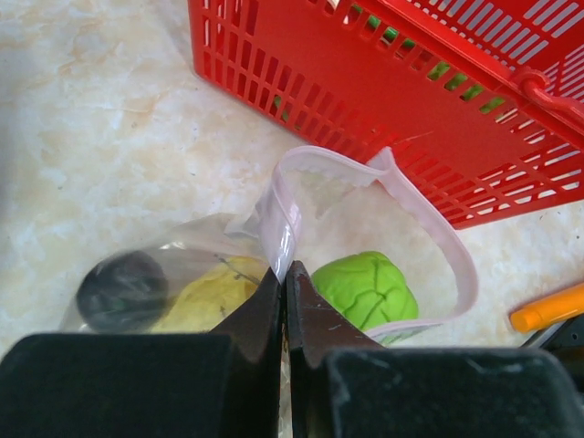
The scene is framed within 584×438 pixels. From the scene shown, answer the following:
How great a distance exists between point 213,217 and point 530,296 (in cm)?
41.6

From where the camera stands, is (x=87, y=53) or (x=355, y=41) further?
(x=87, y=53)

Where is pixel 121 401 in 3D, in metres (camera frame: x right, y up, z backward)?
(-0.013, -0.014, -0.030)

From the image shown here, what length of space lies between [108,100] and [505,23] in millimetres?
508

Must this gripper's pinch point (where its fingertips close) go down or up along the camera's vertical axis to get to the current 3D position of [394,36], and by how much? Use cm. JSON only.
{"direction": "up", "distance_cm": 16.6}

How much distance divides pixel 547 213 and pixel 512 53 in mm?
231

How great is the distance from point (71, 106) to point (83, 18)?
0.119 m

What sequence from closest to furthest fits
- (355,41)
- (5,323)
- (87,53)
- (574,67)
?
(355,41), (5,323), (87,53), (574,67)

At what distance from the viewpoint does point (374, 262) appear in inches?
9.87

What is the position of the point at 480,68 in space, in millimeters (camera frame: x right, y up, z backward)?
(129, 103, -269)

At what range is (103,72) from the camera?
0.436 metres

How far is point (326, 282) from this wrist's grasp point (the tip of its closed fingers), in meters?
0.094

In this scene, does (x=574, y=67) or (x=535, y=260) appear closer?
(x=574, y=67)

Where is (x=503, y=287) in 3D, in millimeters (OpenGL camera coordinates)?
(269, -88, -502)

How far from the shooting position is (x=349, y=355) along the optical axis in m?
0.033

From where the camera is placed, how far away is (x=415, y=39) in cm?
27.1

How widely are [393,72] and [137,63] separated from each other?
0.983 feet

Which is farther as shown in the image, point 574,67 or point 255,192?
point 574,67

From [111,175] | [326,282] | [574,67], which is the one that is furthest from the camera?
[574,67]

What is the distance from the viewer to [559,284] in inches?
20.92

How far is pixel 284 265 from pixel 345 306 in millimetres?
112

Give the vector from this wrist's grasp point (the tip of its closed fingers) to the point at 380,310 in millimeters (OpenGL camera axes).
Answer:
(54, -35, -85)

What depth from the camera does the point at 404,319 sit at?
225 mm

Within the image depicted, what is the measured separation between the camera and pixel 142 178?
0.410 meters

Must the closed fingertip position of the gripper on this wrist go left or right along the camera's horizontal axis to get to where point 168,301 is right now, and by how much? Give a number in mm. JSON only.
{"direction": "left", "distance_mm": 104}

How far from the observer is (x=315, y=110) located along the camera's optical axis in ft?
1.341

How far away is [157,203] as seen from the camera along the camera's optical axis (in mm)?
406
